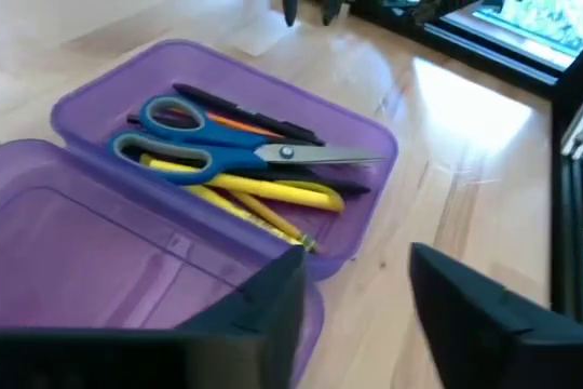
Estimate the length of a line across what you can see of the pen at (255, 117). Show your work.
Physical size ≈ 14.6 cm
Endpoints: (174, 87), (324, 143)
Size in pixels = √((324 − 174)² + (143 − 87)²) = 160 px
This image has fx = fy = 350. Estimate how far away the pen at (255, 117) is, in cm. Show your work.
Distance from the camera = focal length × physical size ÷ size in pixels = 350 × 14.6 ÷ 160 = 31.9 cm
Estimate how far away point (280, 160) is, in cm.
25.5
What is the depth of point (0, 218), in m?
0.21
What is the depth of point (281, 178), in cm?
25.7
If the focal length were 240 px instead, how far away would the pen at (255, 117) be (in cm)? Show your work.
Distance from the camera = focal length × physical size ÷ size in pixels = 240 × 14.6 ÷ 160 = 21.9 cm
